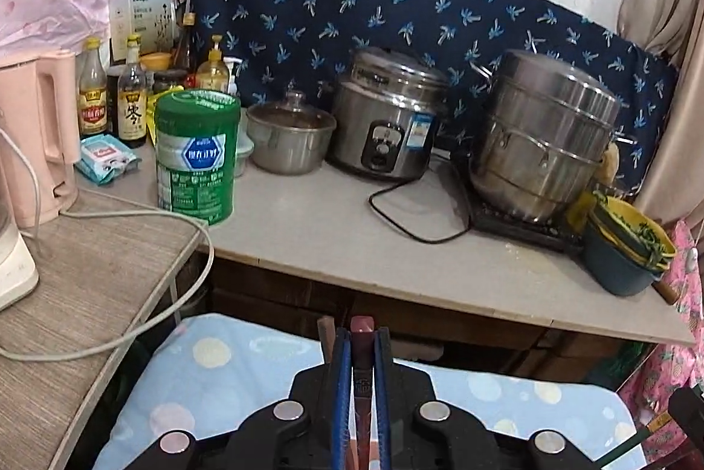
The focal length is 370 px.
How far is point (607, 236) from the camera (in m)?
0.640
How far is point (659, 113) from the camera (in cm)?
79.9
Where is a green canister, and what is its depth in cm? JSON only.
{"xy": [197, 123], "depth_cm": 43.4}
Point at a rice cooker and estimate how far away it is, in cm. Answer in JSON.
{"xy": [389, 104], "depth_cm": 69.1}
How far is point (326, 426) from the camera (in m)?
0.077
